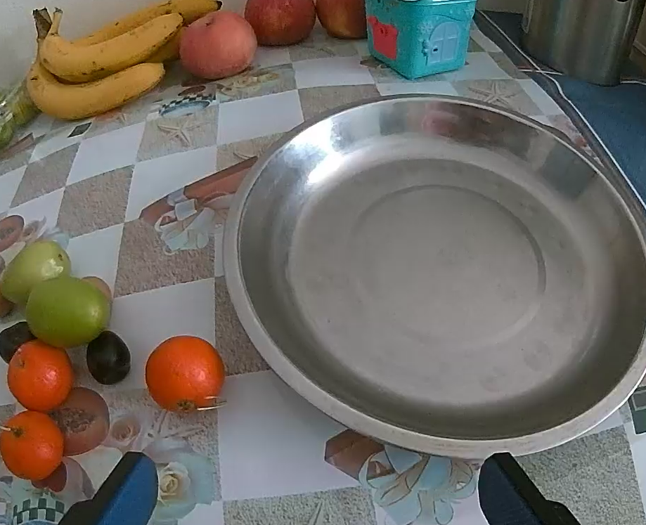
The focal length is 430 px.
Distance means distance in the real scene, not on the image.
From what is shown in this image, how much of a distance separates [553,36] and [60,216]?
0.490 meters

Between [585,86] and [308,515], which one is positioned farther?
[585,86]

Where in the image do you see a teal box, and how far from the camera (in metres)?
[419, 31], 0.313 metres

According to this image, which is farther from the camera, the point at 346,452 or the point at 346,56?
the point at 346,56

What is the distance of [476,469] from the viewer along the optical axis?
0.540 ft

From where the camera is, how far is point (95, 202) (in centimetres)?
29.2

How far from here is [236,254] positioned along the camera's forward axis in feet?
0.678

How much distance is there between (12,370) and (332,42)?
1.343 feet

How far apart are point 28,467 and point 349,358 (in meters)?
0.171

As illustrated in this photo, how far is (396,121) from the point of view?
0.279m

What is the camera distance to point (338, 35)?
1.355ft

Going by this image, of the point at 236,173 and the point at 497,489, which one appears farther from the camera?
the point at 236,173

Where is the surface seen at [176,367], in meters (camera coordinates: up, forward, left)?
(-0.044, 0.172, 0.063)

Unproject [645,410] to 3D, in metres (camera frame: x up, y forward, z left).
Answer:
(-0.068, 0.168, -0.170)

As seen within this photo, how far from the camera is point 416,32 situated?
313mm

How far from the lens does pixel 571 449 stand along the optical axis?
16.4 centimetres

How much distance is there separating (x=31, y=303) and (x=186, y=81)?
0.956 ft

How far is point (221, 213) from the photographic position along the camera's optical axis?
10.58 inches
